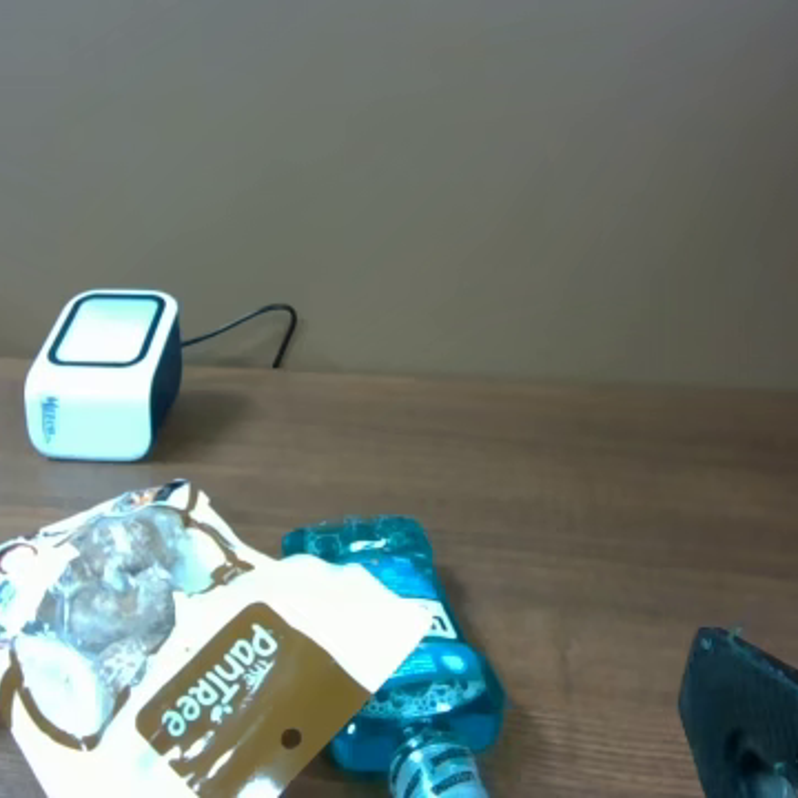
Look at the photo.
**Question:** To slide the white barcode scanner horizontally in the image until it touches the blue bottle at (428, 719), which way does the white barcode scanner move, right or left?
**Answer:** Right.

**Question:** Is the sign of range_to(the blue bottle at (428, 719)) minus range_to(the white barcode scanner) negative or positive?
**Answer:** Negative.

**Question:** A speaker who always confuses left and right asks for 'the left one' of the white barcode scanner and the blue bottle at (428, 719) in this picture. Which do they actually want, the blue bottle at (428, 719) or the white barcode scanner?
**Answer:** The blue bottle.

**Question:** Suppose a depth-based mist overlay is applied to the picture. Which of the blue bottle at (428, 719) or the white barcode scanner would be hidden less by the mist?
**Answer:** The blue bottle.

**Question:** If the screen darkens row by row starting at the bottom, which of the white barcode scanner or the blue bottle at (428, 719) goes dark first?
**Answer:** The blue bottle.

